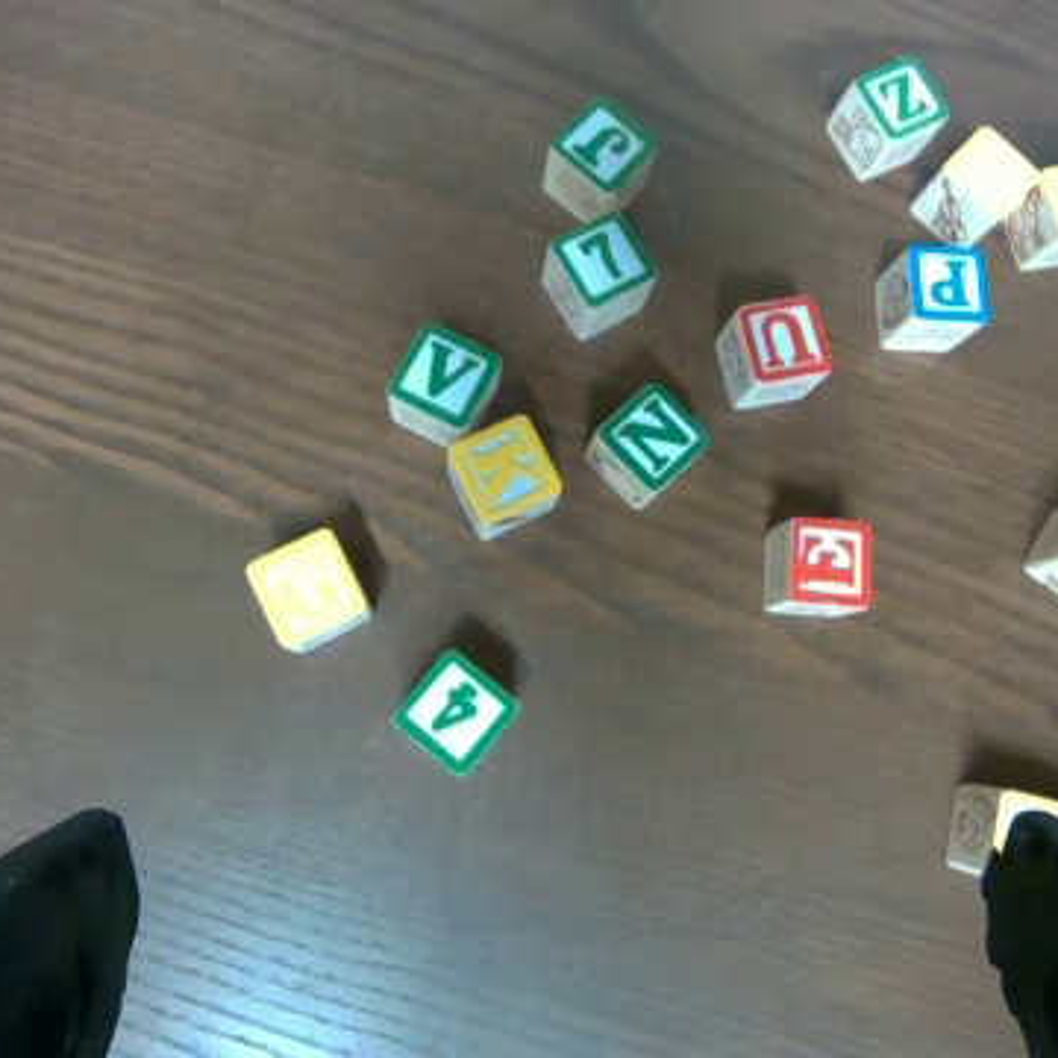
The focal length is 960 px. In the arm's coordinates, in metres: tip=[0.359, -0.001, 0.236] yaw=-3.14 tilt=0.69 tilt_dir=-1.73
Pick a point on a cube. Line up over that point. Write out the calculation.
Cube: pixel (304, 586)
Spot straight below the gripper: (460, 779)
Offset right in the image: about -0.053 m
Offset up in the image: about 0.061 m
Image right, in the arm's axes = (cos(yaw), sin(yaw)) = (cos(-3.14), sin(-3.14)) = (-1.000, -0.002)
Image up, in the arm's axes = (-sin(yaw), cos(yaw)) = (0.002, -1.000)
Move = offset right * image right + offset up * image up = -0.053 * (-1.000, -0.002) + 0.061 * (0.002, -1.000) = (0.053, -0.061) m
Goal = tip + move = (0.359, -0.001) + (0.053, -0.061) = (0.412, -0.062) m
Distance to move = sqrt(0.053^2 + (-0.061)^2) = 0.081 m
Lined up to begin with (within 0.02 m)? 0.081 >= 0.02, so no
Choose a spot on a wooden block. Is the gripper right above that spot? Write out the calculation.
Wooden block: pixel (598, 265)
Spot straight below the gripper: (460, 779)
Offset right in the image: about 0.042 m
Offset up in the image: about 0.179 m
Image right, in the arm's axes = (cos(yaw), sin(yaw)) = (cos(-3.14), sin(-3.14)) = (-1.000, -0.002)
Image up, in the arm's axes = (-sin(yaw), cos(yaw)) = (0.002, -1.000)
Move = offset right * image right + offset up * image up = 0.042 * (-1.000, -0.002) + 0.179 * (0.002, -1.000) = (-0.042, -0.179) m
Goal = tip + move = (0.359, -0.001) + (-0.042, -0.179) = (0.317, -0.180) m
Distance to move = sqrt((-0.042)^2 + (-0.179)^2) = 0.184 m
Lined up (within 0.02 m)? 0.184 >= 0.02, so no
